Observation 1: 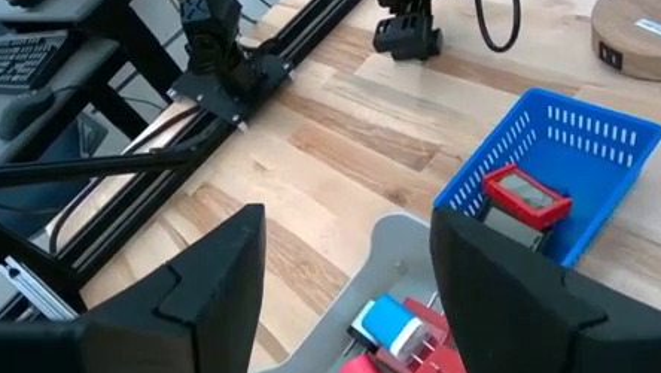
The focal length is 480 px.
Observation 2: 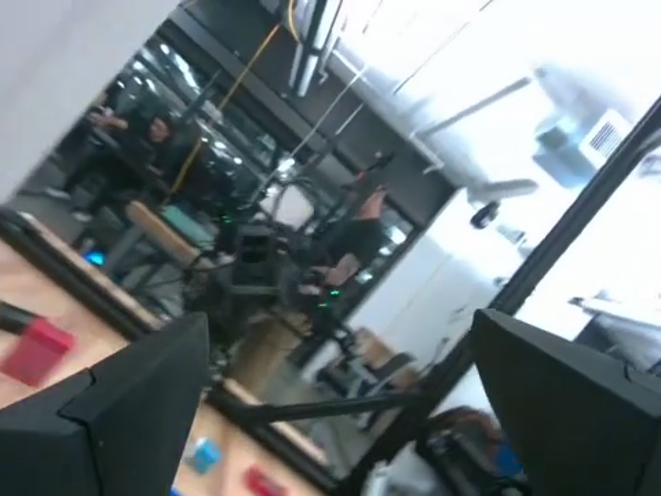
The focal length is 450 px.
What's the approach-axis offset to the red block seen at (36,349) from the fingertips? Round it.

The red block seen at (36,349) is 28 cm ahead.

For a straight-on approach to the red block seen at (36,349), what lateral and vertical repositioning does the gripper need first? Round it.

Jog 28 cm to the left and 19 cm down.

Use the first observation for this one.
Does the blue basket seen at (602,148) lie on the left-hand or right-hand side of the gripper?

It's right for the blue basket seen at (602,148).

